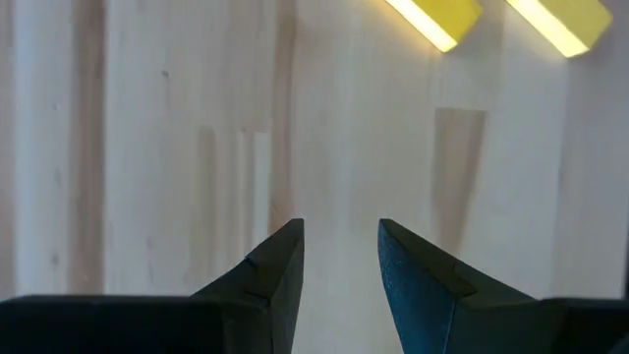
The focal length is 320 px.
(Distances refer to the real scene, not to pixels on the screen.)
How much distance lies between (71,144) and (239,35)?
10.7cm

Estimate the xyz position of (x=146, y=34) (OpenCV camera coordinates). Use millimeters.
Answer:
(-91, -78, 169)

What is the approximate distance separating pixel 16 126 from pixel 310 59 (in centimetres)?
16.0

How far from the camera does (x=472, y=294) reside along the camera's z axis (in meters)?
0.061

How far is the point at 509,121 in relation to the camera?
193 millimetres

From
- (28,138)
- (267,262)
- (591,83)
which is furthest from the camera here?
(591,83)

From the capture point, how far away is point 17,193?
0.168 metres

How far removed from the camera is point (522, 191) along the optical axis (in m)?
0.198

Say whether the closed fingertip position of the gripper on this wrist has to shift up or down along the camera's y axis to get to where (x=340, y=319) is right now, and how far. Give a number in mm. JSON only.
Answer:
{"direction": "down", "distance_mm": 66}

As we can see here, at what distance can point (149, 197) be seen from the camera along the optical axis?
6.92 inches

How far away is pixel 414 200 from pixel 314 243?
0.065m

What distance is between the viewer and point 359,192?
0.188 metres

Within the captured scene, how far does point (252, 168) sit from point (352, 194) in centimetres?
6.0

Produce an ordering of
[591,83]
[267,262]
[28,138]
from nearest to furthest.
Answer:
1. [267,262]
2. [28,138]
3. [591,83]

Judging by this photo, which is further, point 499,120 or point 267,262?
point 499,120

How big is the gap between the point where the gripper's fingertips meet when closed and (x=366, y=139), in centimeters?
8.8

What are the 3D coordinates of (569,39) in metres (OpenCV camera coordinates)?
(0.146, -0.081, 0.182)

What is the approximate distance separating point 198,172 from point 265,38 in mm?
83

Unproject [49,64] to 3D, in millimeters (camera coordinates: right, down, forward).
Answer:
(-140, -61, 165)

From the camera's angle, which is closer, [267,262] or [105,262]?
[267,262]

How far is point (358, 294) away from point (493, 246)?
0.301ft

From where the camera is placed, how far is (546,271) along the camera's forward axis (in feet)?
0.677

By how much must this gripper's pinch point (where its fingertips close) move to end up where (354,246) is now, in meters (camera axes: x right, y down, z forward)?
(0.013, 0.021, 0.082)

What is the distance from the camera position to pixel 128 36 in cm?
16.8

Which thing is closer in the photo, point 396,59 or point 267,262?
point 267,262

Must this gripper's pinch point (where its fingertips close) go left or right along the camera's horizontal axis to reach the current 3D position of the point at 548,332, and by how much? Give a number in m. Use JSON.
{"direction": "right", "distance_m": 0.020}

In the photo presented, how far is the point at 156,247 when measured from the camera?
180mm
